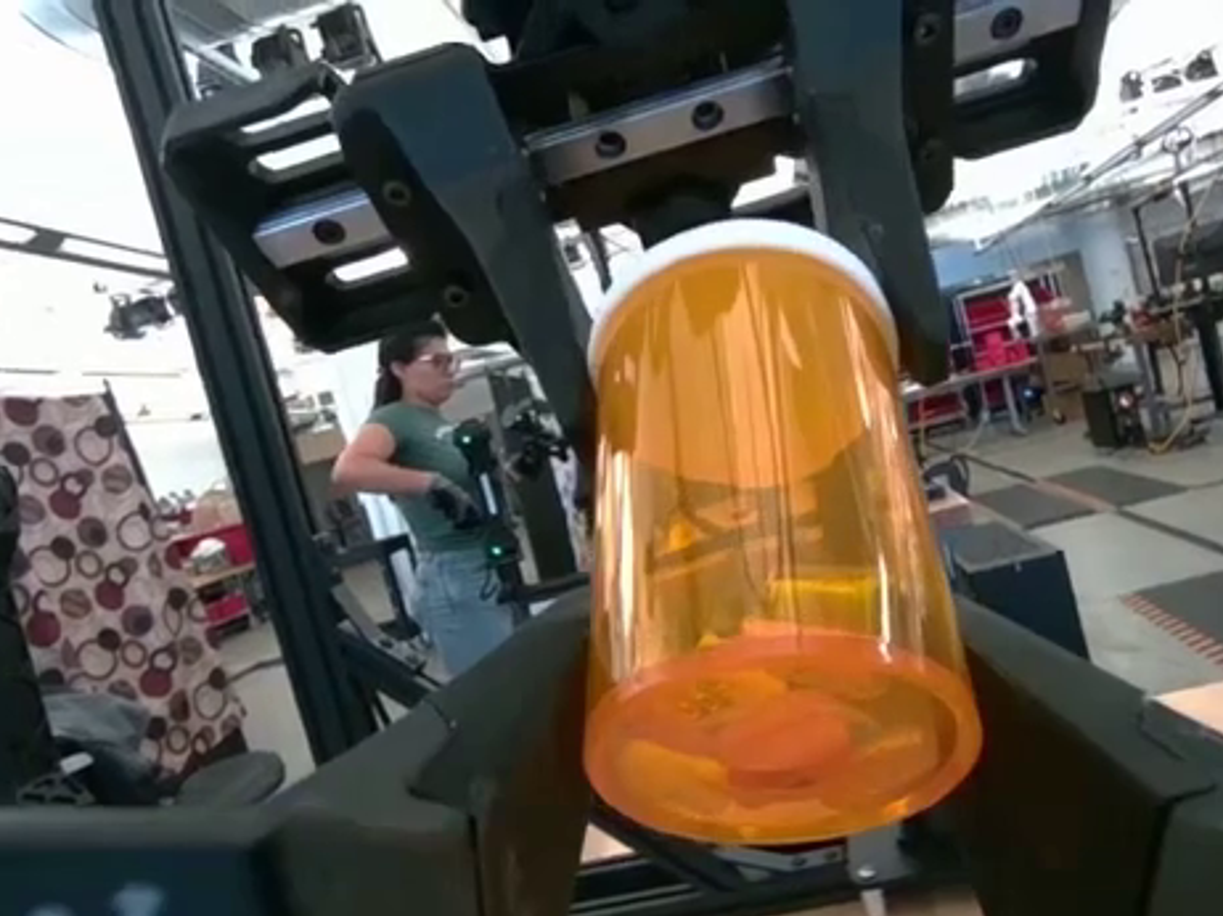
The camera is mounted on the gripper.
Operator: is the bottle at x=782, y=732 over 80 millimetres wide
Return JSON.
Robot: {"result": false}
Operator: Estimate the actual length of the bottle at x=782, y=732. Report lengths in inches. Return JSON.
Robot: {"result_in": 2.9}
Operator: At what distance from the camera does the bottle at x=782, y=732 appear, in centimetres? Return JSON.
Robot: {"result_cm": 8.1}
